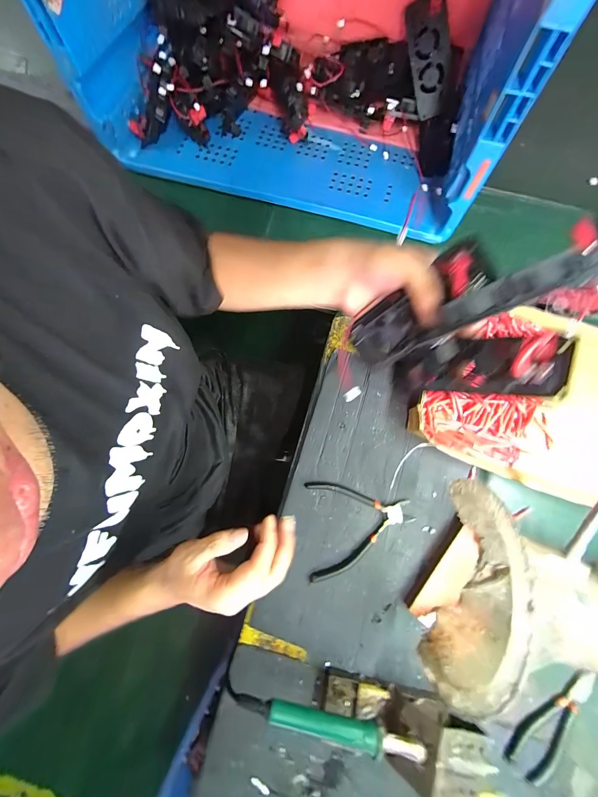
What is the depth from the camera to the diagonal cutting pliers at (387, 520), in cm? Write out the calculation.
Edge pixels: (309, 581), (408, 500)
Physical size across the view: about 17.7 cm
Apparent size = sqrt((408 - 309)^2 + (581 - 500)^2) = 128 px
Focal length: about 310 px
Depth = focal length * physical size / apparent size = 310 * 17.7 / 128 = 42.9 cm
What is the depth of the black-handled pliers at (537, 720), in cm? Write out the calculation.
Edge pixels: (580, 670), (527, 781)
Physical size across the view: about 15.4 cm
Apparent size = sqrt((580 - 527)^2 + (781 - 670)^2) = 123 px
Depth = focal length * physical size / apparent size = 310 * 15.4 / 123 = 38.8 cm
